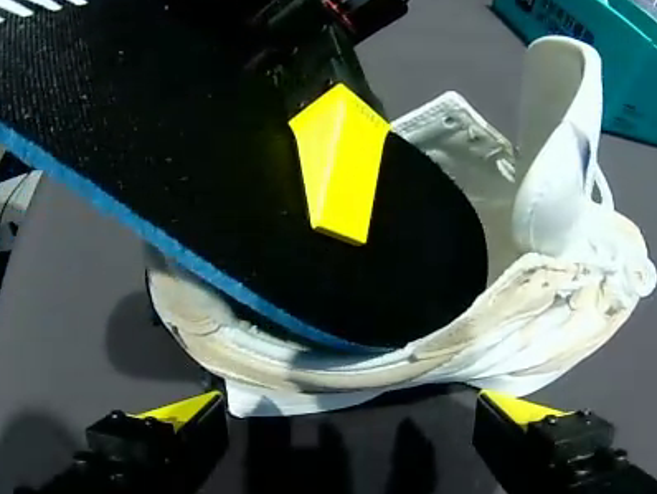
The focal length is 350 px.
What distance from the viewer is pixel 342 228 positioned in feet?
0.302

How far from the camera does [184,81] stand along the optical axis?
0.235 feet

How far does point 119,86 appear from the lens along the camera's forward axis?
0.186ft

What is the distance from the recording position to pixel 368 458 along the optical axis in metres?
0.159

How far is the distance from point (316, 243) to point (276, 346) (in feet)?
0.126

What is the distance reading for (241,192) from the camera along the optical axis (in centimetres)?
7.7

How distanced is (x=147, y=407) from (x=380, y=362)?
15.2 cm

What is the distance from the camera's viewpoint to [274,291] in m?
0.076

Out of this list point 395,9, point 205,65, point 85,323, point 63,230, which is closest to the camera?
point 205,65

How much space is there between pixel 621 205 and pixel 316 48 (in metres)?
0.319

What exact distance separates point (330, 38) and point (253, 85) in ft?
0.116

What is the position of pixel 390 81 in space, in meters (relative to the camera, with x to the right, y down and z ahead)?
(0.059, -0.167, 0.321)

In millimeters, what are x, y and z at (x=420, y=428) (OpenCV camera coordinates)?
(49, 98, 167)

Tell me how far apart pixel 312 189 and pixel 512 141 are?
272mm

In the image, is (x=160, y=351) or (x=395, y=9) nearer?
(x=395, y=9)

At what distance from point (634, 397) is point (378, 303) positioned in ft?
0.763

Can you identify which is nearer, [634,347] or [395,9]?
[395,9]

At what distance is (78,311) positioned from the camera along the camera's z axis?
20.0 centimetres

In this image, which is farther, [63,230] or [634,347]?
[63,230]

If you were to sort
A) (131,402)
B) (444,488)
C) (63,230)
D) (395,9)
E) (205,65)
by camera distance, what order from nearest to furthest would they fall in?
1. (205,65)
2. (395,9)
3. (444,488)
4. (131,402)
5. (63,230)

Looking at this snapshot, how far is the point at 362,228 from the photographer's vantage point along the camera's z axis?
97mm

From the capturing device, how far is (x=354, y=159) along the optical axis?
9.4 centimetres

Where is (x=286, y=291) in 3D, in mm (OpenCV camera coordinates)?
(-10, 10, 78)
